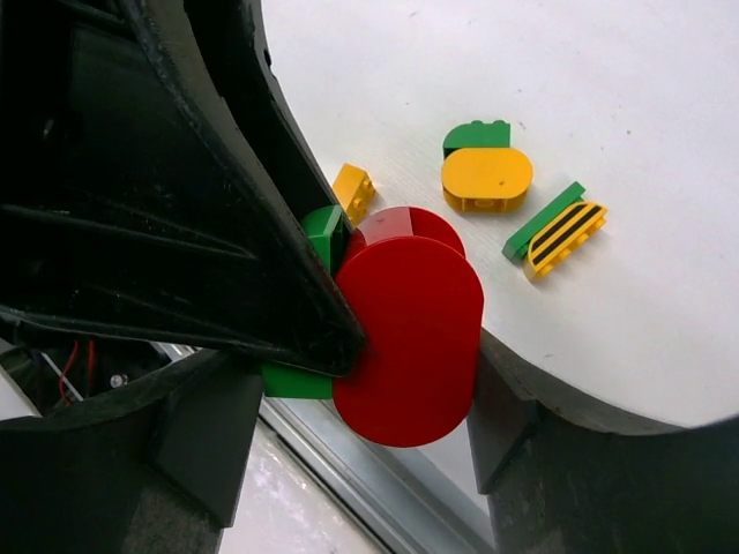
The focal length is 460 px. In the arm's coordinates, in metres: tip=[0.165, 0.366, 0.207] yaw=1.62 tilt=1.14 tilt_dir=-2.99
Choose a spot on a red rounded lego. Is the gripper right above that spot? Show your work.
Red rounded lego: at (413, 337)
Where the gripper would land: (361, 331)
Gap right in the picture ≈ 0.022 m
Gap up in the picture ≈ -0.006 m
Picture right, in the arm's axes = (cos(yaw), sin(yaw)) = (cos(1.62), sin(1.62)) = (-0.049, 0.999)
Picture up, in the arm's axes = (-sin(yaw), cos(yaw)) = (-0.999, -0.049)
Move = gap right · picture right + gap up · picture up = 0.022 · (-0.049, 0.999) + (-0.006) · (-0.999, -0.049) = (0.005, 0.022) m
Target = tip + move = (0.165, 0.366) + (0.005, 0.022) = (0.170, 0.388) m
Distance to move = √(0.005² + 0.022²) = 0.023 m
Lined up (within 0.02 m)? 0.023 ≥ 0.02, so no
